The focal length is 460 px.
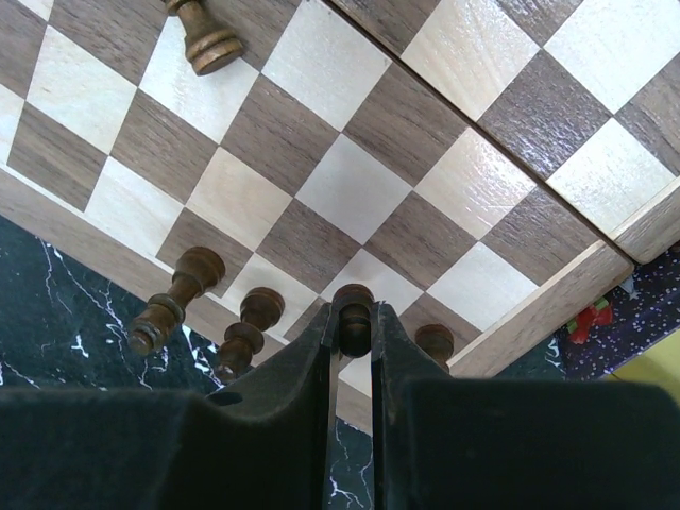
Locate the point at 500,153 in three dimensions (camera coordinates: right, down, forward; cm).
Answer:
(5.2, -3.3, 14.4)

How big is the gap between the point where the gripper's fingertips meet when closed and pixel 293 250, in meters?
0.042

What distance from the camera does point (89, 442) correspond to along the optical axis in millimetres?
32

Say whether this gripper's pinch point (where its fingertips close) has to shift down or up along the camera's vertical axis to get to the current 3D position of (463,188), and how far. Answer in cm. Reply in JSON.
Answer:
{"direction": "up", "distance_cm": 4.2}

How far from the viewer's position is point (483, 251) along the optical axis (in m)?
0.163

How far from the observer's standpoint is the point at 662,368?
0.654 feet

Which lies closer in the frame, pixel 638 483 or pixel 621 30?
pixel 638 483

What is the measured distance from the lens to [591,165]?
14.1 cm

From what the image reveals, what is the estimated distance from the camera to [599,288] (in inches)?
6.38

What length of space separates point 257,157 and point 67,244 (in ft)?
0.310

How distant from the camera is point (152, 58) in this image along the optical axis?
5.92 inches

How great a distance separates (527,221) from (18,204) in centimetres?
19.4

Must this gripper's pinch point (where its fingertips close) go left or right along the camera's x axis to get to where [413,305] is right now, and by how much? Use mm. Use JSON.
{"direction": "right", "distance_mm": 24}

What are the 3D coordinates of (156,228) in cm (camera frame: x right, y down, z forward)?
(-7.0, -1.0, 18.5)

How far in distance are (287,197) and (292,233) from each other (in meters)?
0.015

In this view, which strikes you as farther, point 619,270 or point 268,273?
point 268,273

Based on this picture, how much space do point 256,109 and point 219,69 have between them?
0.053 ft

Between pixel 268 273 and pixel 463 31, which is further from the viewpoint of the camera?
pixel 268 273

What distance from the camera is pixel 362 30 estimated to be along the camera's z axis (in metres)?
0.134

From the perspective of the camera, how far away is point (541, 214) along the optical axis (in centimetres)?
15.2

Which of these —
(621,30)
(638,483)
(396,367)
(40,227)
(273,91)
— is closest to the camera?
(638,483)

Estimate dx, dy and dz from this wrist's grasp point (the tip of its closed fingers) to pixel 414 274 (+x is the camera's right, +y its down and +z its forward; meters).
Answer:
(0.023, -0.012, 0.025)

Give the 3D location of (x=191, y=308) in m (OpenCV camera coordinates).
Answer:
(-0.063, 0.023, 0.203)

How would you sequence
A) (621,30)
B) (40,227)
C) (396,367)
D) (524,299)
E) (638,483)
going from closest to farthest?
1. (638,483)
2. (396,367)
3. (621,30)
4. (524,299)
5. (40,227)

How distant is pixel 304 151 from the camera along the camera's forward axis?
0.157 metres

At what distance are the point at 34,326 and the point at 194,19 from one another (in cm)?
20.8

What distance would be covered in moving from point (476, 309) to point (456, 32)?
0.327ft
